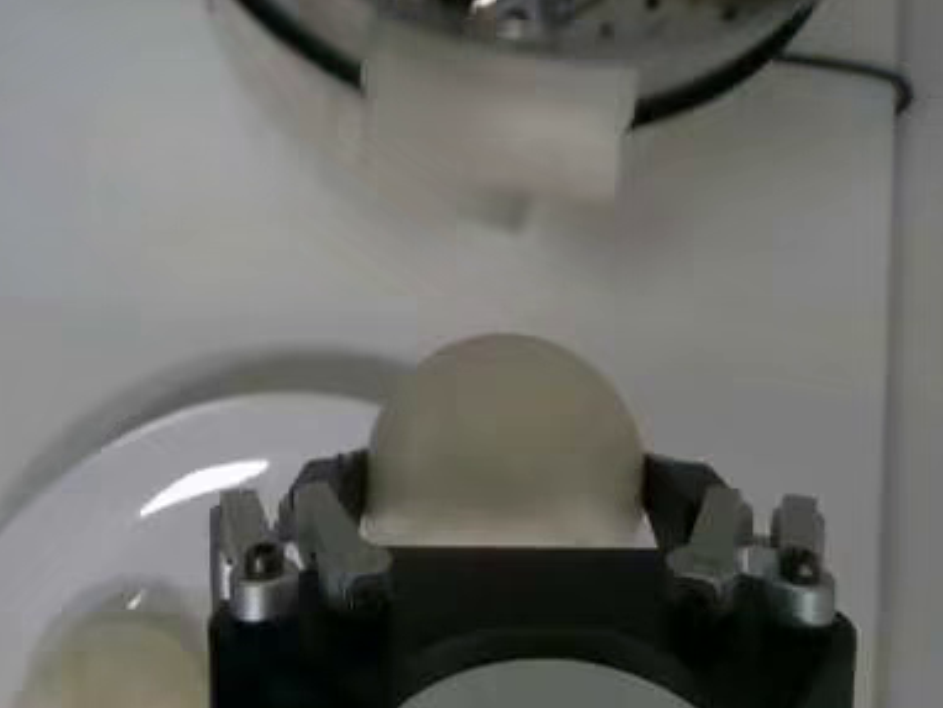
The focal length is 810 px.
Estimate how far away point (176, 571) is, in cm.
37.9
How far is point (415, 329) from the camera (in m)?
0.428
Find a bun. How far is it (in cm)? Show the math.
Position in the image: (499, 440)
Endpoints: (371, 440), (640, 440)
Apparent span = 640 - 371 = 269 px
Actual span ~ 7.8 cm
Depth = focal length * actual span / apparent span = 810 * 7.8 / 269 = 23.5 cm
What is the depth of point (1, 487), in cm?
38.3
